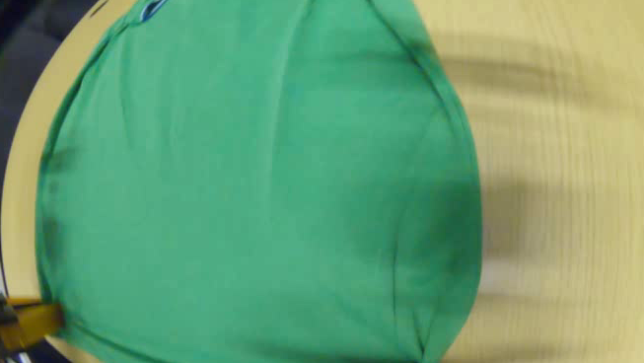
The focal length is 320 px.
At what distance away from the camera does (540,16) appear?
13.0 centimetres

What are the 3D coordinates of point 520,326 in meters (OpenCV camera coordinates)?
(0.079, 0.067, 0.098)

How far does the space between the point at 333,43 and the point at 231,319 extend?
0.532ft

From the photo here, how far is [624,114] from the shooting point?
0.335 feet

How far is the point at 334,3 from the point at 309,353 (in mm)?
207

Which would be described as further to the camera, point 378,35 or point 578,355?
point 378,35

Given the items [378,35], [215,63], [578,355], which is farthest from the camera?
[215,63]

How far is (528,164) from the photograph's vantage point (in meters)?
0.11

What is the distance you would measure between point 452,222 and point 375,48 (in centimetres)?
10.1

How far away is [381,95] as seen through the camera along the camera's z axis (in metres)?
0.14

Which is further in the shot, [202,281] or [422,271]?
[202,281]

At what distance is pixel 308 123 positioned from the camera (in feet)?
0.47

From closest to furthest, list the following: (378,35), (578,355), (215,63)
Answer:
(578,355) → (378,35) → (215,63)

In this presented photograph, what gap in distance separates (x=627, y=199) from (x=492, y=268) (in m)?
0.08

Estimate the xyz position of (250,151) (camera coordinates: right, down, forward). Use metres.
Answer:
(-0.035, -0.017, 0.151)

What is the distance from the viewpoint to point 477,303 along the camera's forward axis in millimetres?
107

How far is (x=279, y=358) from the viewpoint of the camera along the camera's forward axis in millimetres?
130

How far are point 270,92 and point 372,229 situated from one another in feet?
0.30

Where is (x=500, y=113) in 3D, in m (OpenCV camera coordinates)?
(0.075, -0.037, 0.122)

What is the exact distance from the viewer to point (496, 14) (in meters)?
0.14

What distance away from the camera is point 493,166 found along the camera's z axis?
0.12 meters

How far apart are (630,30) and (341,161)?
21.6 centimetres
